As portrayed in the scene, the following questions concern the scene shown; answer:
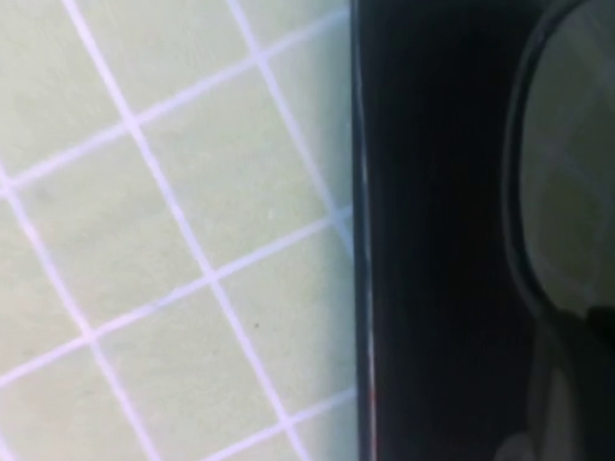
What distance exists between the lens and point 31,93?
0.205 meters

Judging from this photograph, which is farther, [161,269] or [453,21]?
[161,269]

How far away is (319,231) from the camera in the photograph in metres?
0.205

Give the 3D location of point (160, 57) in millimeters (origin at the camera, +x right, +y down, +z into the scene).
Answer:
(-40, -47, 201)

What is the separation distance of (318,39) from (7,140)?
0.091 meters

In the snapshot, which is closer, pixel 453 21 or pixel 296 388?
pixel 453 21

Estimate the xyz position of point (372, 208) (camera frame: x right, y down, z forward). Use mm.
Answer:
(17, -6, 189)

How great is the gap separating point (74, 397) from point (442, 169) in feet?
0.410

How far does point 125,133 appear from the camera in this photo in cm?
20.5

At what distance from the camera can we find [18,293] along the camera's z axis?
8.39 inches

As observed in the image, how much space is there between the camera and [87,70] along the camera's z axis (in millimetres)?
203

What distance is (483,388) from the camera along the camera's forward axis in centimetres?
19.4

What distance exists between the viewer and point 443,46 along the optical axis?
0.182 metres

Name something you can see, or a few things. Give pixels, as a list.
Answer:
- dark lens [598, 149]

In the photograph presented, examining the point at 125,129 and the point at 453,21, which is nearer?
the point at 453,21

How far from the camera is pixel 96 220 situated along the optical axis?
20.9cm

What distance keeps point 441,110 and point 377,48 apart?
0.022m
